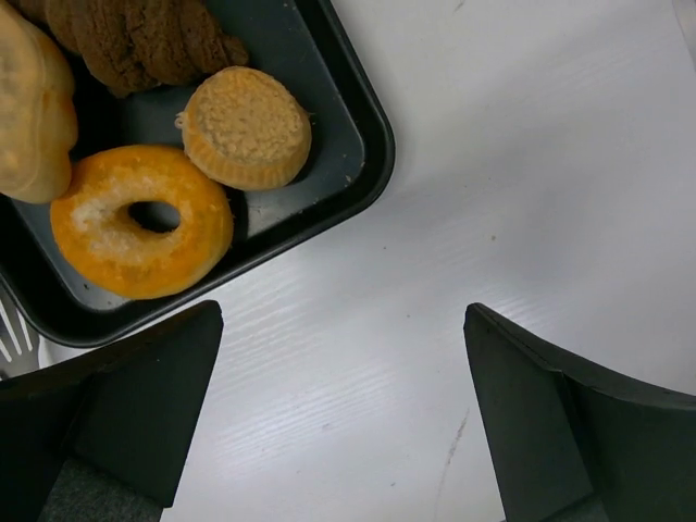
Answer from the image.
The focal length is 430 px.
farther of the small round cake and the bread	The bread
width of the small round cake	6.4 cm
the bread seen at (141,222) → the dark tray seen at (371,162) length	14.3 cm
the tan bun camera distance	20.3 cm
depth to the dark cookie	21.0 cm
